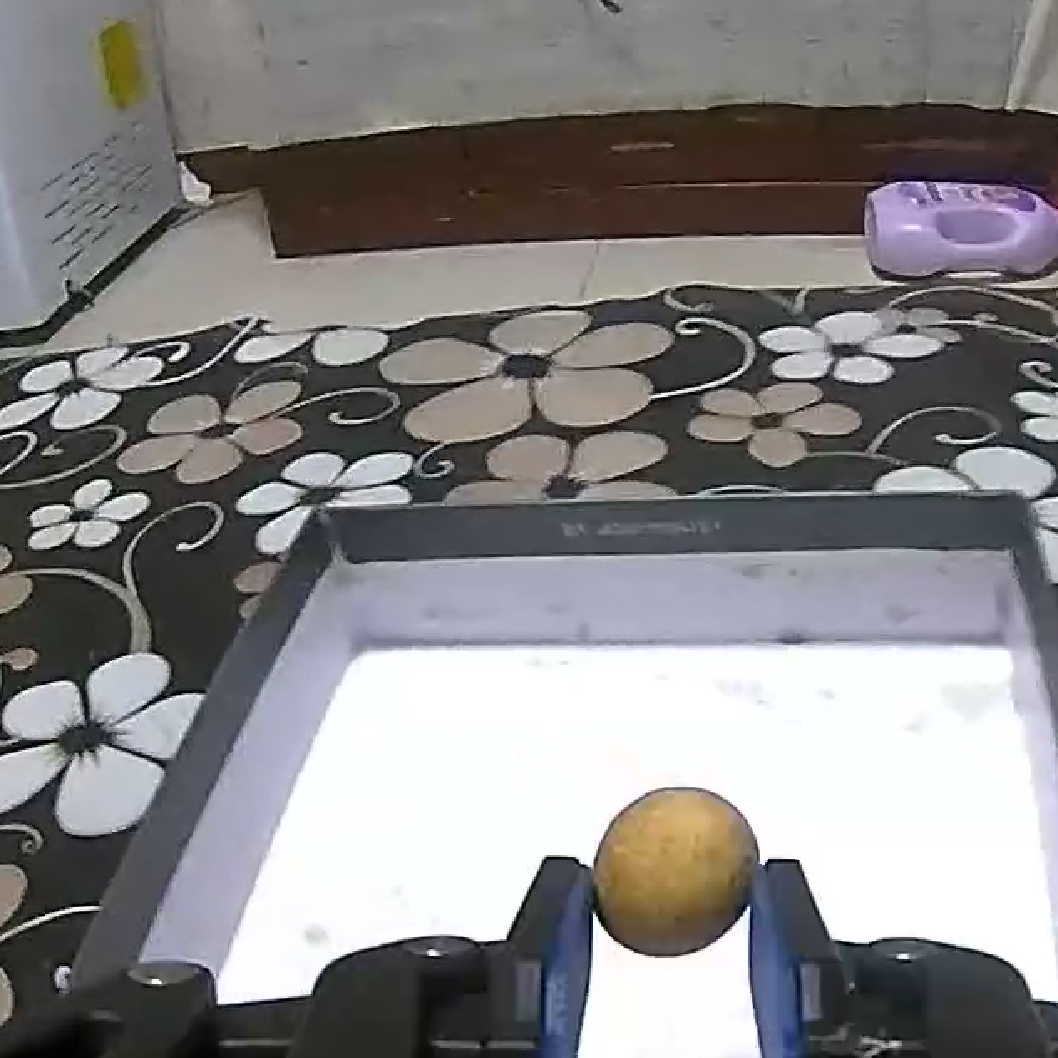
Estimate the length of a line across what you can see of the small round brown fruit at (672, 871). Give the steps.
Physical size ≈ 2.3 cm
Endpoints: (648, 957), (697, 788)
Size in pixels = √((697 − 648)² + (957 − 788)²) = 176 px
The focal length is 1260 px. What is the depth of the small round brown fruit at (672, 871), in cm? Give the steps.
Depth = focal length × physical size / size in pixels = 1260 × 2.3 / 176 = 16.5 cm
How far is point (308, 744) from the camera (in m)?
0.289
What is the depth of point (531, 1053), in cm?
9.9
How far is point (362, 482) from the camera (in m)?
0.395
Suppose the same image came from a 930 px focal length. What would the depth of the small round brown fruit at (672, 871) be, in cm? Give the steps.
Depth = focal length × physical size / size in pixels = 930 × 2.3 / 176 = 12.2 cm
